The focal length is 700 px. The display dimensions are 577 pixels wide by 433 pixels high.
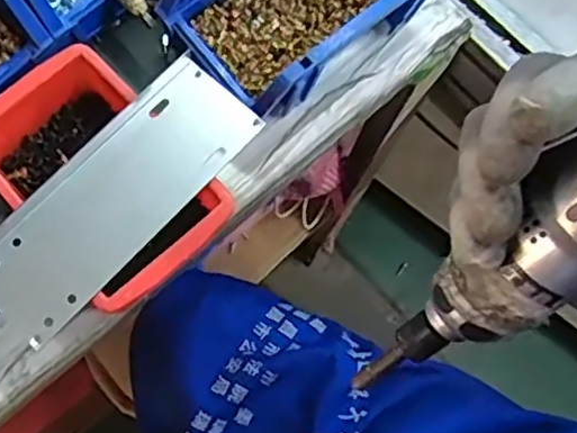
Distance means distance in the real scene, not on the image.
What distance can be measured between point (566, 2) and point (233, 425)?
1.344 feet

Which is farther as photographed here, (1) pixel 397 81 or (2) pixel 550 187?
(1) pixel 397 81

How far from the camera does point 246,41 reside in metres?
0.452

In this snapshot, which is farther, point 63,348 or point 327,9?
point 327,9

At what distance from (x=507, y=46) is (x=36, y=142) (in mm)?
345

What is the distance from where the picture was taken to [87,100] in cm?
45.0

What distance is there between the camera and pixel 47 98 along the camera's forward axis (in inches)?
16.45

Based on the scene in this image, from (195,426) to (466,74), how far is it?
346 mm

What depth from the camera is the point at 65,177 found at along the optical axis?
0.396 metres

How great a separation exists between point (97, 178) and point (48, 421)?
43.2 cm

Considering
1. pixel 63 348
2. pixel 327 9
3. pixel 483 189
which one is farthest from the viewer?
pixel 327 9

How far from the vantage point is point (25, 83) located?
40.6 cm

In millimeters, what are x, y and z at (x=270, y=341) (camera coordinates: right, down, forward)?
(-17, 102, 581)

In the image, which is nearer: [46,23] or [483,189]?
[483,189]

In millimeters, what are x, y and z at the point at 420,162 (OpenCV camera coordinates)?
(192, -82, 1082)

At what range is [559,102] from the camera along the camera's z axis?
0.237 metres

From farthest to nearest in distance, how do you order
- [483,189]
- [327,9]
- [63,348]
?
[327,9] → [63,348] → [483,189]

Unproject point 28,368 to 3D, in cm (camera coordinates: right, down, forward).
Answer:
(-15.7, 9.2, 41.0)

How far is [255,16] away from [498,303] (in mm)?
265

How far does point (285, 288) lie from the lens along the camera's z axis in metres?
1.234

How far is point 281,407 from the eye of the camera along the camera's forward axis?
22.25 inches

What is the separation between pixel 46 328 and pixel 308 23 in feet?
0.838

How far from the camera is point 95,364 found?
62.8 cm
